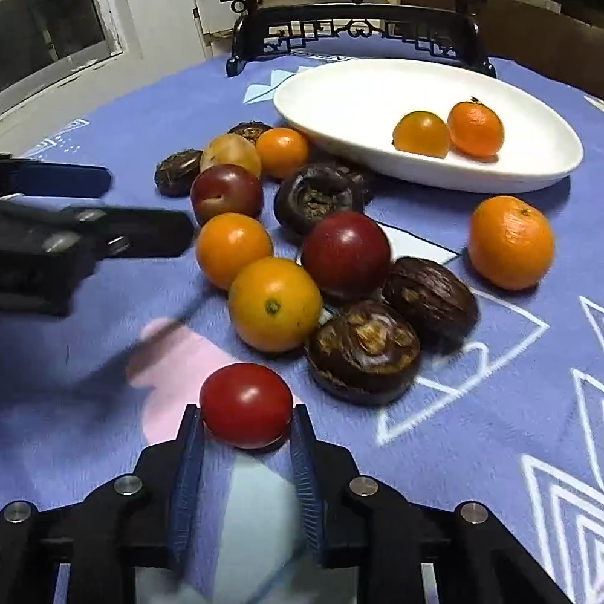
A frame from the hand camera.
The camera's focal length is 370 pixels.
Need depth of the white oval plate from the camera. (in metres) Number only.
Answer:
0.288
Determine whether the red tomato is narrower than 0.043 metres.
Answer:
Yes.
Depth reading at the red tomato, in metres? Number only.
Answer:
0.110
